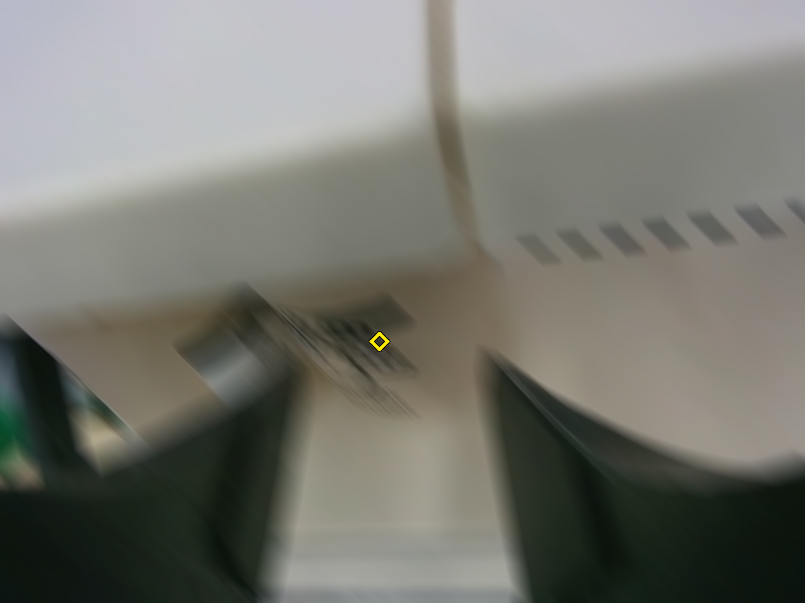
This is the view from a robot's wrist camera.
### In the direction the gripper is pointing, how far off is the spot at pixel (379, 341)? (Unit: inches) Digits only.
1.4

